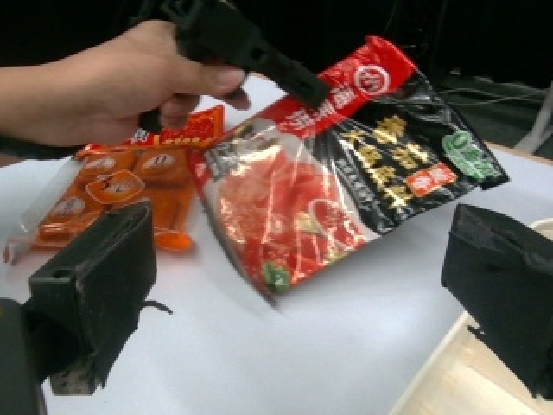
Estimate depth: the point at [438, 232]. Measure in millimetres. Roughly 332mm.
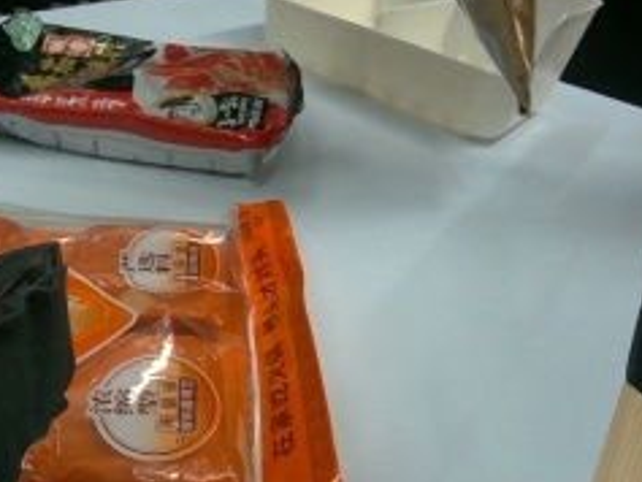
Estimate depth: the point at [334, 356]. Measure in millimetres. Roughly 229mm.
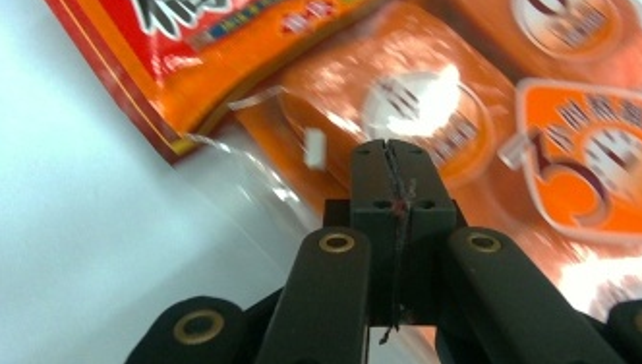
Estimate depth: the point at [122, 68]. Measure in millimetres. Roughly 118mm.
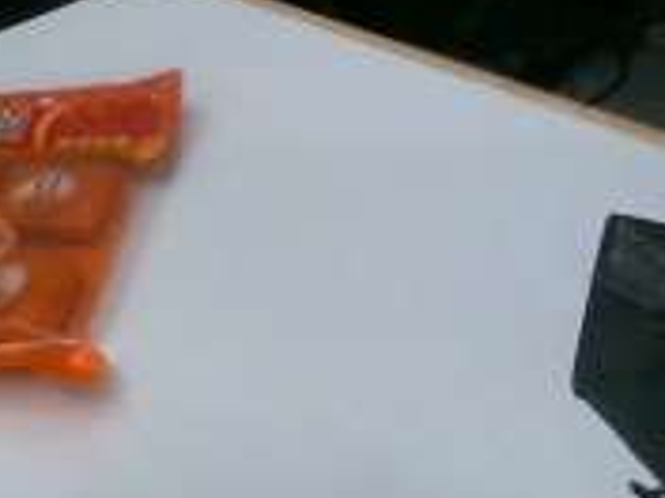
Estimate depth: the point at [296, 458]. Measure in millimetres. Roughly 317mm.
